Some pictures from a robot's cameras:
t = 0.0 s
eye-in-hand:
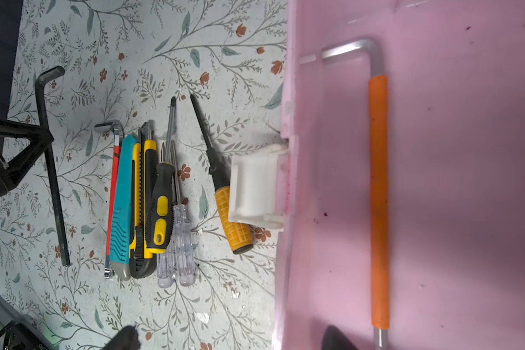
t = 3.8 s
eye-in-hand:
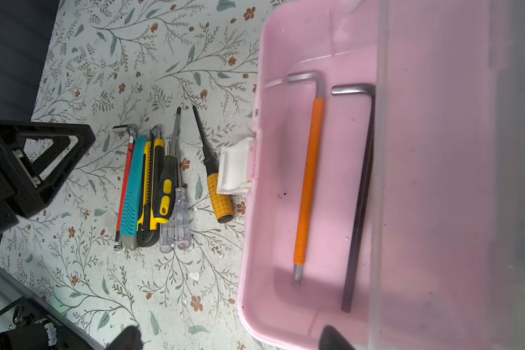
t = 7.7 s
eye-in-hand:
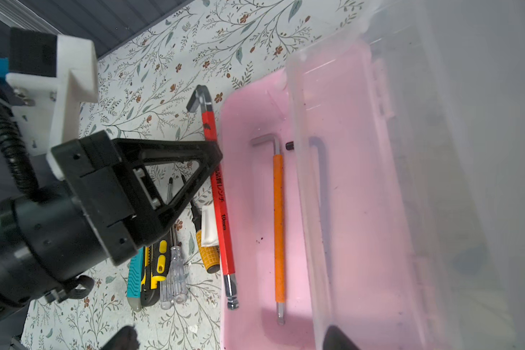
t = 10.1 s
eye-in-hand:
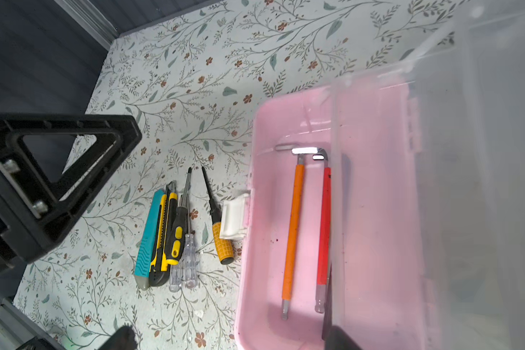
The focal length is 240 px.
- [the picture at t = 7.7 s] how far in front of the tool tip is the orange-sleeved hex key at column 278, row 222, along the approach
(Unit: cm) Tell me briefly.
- Roughly 17.5 centimeters ahead of the tips.
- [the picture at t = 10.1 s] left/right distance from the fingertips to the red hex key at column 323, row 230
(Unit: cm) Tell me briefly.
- It's 10.9 centimeters right.
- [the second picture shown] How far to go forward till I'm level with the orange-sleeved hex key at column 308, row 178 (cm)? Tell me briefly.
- Around 16.6 centimeters to go.
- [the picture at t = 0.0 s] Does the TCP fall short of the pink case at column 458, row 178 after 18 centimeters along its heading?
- no
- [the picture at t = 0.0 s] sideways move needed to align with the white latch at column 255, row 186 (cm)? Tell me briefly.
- That's 2.0 centimeters right.
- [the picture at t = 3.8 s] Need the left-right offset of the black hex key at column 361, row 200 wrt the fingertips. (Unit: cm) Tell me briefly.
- 12.3 centimeters right, approximately.
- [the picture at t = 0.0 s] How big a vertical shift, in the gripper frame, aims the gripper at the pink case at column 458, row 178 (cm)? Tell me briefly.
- About 3.2 centimeters up.
